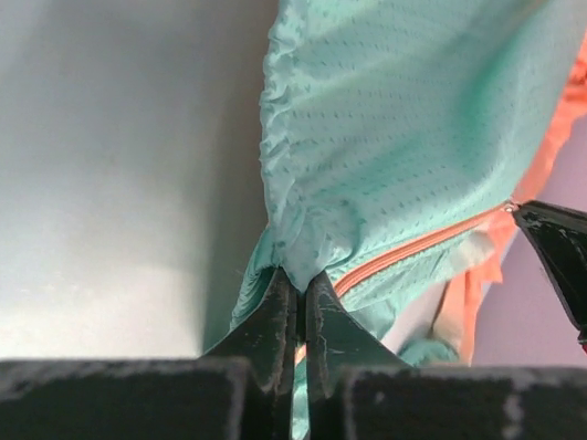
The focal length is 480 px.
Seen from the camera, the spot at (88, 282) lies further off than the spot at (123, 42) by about 0.9 inches.
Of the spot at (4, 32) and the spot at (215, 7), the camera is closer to the spot at (4, 32).
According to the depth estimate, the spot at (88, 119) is 4.9 inches from the camera.
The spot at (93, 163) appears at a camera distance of 5.2 inches.
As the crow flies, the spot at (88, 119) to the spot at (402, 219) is 4.4 inches.
